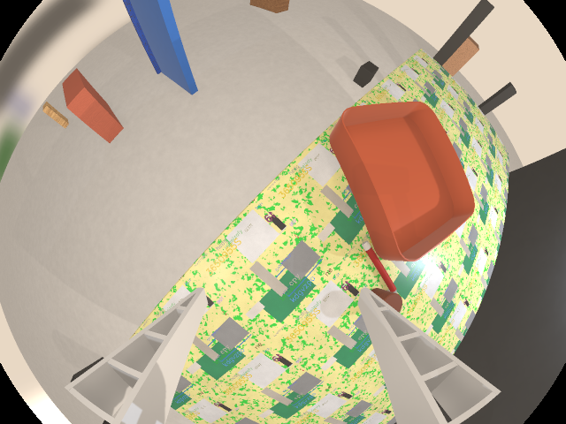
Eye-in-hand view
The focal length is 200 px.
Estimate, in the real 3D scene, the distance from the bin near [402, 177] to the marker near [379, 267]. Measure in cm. 19.1 cm
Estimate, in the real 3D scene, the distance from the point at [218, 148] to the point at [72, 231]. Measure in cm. 149.3 cm
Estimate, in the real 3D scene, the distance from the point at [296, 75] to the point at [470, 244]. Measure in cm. 170.5 cm
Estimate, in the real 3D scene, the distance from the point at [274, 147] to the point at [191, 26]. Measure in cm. 218.4 cm
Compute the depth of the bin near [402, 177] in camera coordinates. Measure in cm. 35.5 cm
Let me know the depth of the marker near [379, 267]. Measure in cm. 30.7 cm
